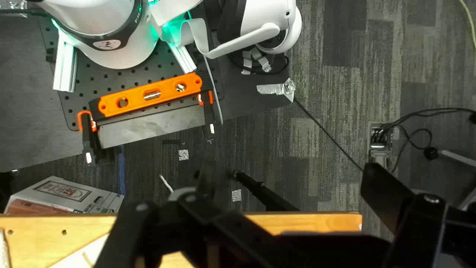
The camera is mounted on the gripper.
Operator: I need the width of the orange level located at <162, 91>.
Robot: 41 mm.
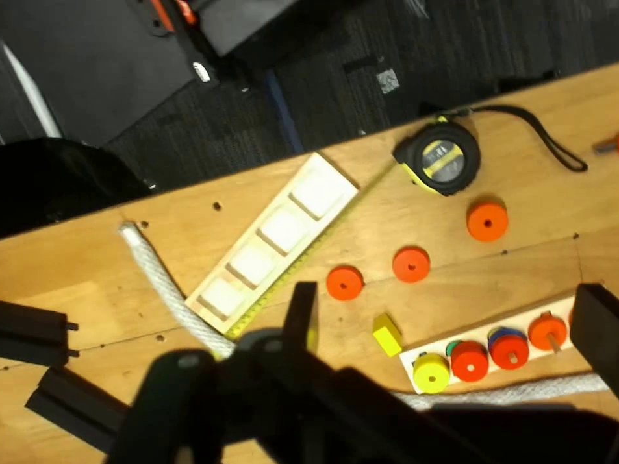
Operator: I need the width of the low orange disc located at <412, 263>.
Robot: 36 mm.
